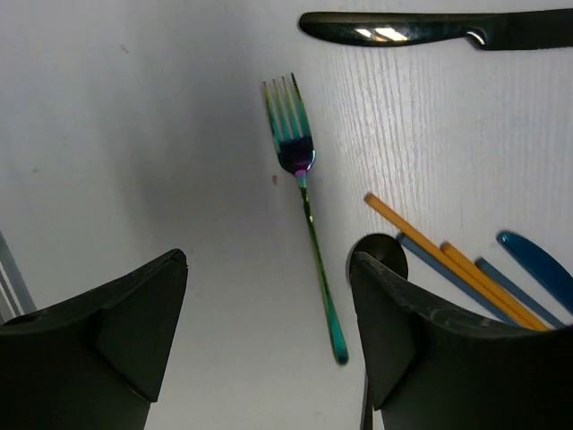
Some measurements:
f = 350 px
### Depth reading at the spot at pixel (286, 256)? Report lengths in millimetres. Digits only.
247

### What's the depth to the spot at pixel (243, 131)? Report lengths in millimetres. Digits only.
221

### How far into the scene is the spot at pixel (363, 193), counting from the camera? Report lengths in millimetres. Digits only.
228

### Can you tell how far the spot at pixel (563, 321) is from the camera? Report lengths in millimetres. Digits only.
248

